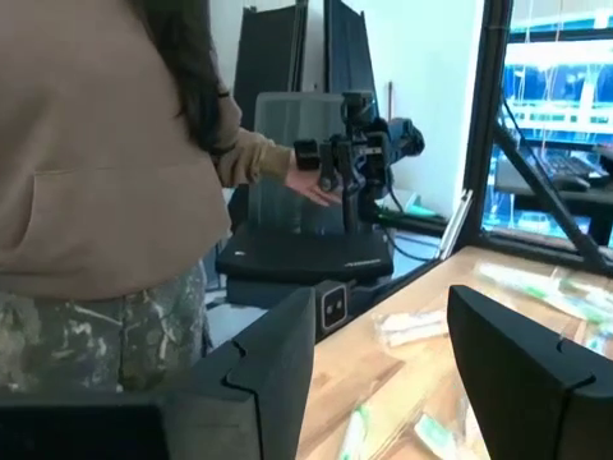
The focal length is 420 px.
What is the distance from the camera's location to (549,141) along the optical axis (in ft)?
10.680

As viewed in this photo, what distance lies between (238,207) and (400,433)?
1497 millimetres

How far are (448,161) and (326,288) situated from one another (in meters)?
3.300

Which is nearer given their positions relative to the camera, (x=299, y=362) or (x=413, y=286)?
(x=299, y=362)

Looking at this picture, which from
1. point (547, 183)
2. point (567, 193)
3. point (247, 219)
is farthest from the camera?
point (247, 219)

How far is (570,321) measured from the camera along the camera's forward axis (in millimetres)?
491

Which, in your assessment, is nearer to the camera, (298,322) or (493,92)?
(298,322)

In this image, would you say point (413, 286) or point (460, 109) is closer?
point (413, 286)

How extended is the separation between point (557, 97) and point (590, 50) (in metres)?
0.399

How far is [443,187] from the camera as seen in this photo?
11.564 ft

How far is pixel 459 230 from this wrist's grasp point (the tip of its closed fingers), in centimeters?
68.2

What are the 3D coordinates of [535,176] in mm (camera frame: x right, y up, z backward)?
(399, 92, -682)

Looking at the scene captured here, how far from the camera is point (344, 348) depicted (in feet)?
1.450

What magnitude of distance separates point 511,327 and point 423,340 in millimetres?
407

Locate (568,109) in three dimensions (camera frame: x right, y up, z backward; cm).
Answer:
(212.4, 97.9, -313.4)

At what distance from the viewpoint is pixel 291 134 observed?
5.241 ft

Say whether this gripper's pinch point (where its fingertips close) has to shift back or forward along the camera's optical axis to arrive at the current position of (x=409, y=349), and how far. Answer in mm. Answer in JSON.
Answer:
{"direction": "forward", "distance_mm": 332}

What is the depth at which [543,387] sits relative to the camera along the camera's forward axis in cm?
6.0

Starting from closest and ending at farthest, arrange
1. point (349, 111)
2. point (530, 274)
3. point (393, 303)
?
point (393, 303), point (530, 274), point (349, 111)

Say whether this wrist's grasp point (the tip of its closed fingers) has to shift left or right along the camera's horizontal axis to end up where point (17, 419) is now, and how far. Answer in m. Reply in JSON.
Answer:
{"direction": "left", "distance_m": 0.046}

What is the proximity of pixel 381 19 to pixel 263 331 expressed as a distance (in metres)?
3.894

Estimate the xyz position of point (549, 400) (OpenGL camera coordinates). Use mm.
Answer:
(37, -26, -59)

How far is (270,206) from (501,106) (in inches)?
42.54

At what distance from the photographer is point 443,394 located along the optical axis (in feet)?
1.212

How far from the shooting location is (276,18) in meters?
2.996

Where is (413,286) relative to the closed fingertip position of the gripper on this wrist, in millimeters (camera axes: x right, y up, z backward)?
(135, -65, -486)

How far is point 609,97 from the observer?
2979 mm
